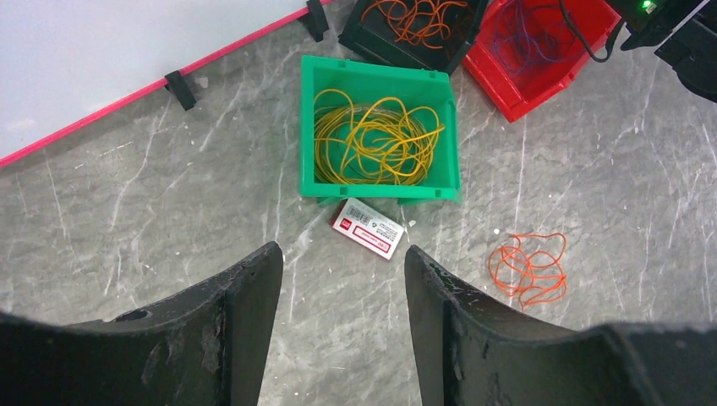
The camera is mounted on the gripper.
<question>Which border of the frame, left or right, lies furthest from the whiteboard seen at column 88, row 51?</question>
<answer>right</answer>
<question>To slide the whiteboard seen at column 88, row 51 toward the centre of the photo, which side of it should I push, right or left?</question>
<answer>left</answer>
